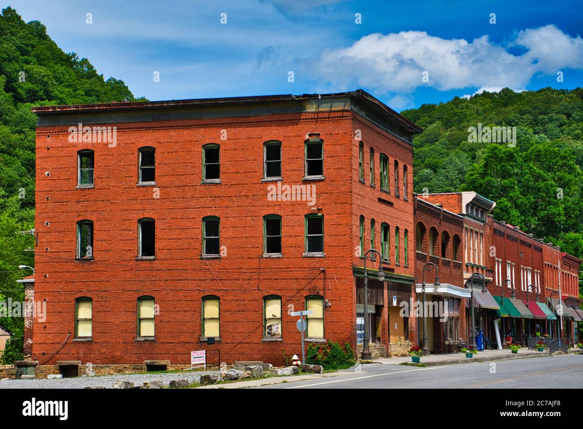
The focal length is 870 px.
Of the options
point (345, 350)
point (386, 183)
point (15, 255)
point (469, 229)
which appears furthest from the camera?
point (15, 255)

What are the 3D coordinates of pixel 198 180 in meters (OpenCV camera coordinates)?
(-4.40, -1.63, 41.44)

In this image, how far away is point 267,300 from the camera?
132 ft

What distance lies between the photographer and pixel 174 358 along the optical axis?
41062mm

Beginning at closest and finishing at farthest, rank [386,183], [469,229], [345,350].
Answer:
[345,350]
[386,183]
[469,229]

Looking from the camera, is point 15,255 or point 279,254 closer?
point 279,254

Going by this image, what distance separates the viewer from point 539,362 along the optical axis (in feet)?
132

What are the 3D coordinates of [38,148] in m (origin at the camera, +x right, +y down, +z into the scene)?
(-12.68, -3.31, 43.66)

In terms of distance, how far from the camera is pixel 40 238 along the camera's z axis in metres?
43.2

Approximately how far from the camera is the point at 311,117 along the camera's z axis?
1592 inches

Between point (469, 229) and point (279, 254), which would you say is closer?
point (279, 254)

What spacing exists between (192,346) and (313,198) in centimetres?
898

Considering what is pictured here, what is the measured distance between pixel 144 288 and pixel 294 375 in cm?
1282

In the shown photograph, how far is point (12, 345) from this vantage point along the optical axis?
53.1 meters

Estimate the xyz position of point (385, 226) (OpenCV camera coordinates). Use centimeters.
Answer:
(486, 61, 4509)

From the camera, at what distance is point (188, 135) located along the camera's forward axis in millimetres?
41719

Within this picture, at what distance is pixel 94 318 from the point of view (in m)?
42.2

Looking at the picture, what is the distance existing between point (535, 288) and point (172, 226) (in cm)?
4565

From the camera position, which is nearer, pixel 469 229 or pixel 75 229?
pixel 75 229

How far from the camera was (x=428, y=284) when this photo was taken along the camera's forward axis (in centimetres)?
4991

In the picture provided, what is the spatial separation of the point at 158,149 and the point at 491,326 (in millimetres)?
32849

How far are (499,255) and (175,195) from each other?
33372 mm

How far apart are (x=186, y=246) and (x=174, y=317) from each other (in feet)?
11.1
